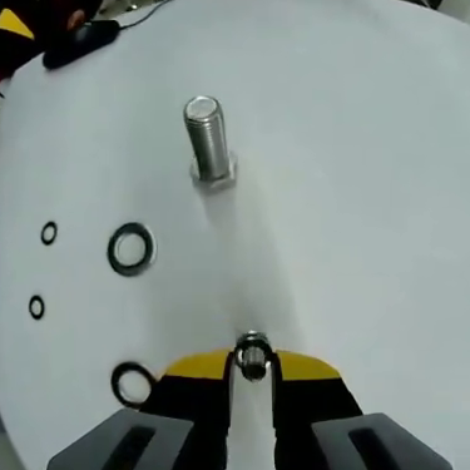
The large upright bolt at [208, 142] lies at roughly 12.7 cm from the camera.
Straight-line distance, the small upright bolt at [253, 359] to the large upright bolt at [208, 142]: 10.7 cm.
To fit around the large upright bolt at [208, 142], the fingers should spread 1.8 cm.
